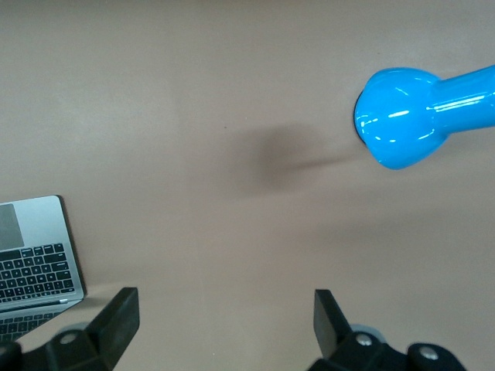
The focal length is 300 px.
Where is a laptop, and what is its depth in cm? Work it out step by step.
Location: (42, 284)
Edge pixels: (42, 197), (42, 322)
Span in pixels = 322 - 197 = 125 px
Actual span: about 23.7 cm
Distance = focal length * actual span / span in pixels = 300 * 23.7 / 125 = 56.9 cm
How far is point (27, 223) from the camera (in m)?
0.558
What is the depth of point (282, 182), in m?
0.574
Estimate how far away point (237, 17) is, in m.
0.527
